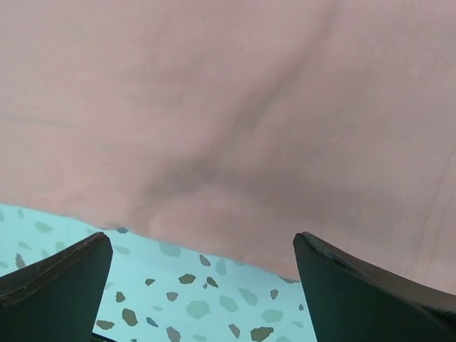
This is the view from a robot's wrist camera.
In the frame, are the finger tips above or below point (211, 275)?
above

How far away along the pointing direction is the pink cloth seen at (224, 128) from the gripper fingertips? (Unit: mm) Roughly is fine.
67

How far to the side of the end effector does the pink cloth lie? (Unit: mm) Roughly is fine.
right: 13

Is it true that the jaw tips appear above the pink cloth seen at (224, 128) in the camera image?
no

